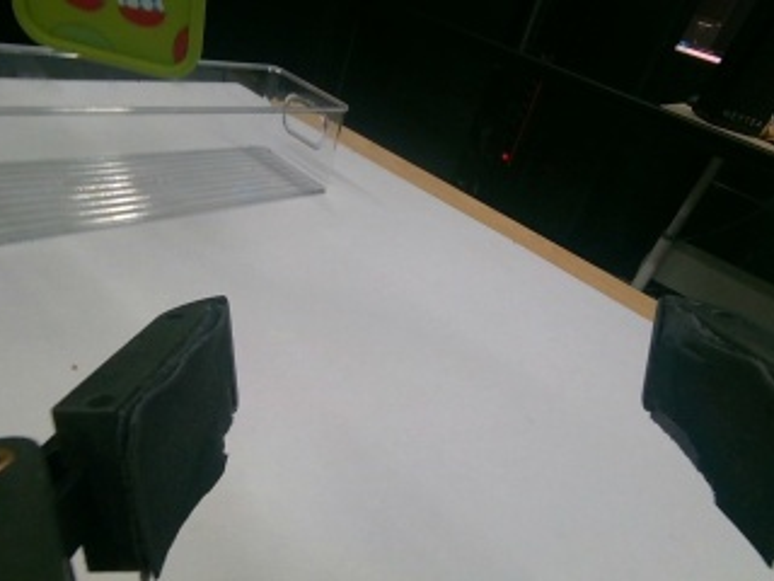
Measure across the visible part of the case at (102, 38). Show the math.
True size ≈ 7.2 cm
Opposite edges: (32, 38), (201, 38)
Size in the image = 201 - 32 = 169 px
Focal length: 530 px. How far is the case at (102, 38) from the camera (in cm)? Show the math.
Depth = focal length × true size / size in the image = 530 × 7.2 / 169 = 22.6 cm
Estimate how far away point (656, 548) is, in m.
0.234
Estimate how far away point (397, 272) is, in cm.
37.1
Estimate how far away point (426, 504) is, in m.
0.220
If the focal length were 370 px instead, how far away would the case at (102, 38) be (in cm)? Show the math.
Depth = focal length × true size / size in the image = 370 × 7.2 / 169 = 15.8 cm
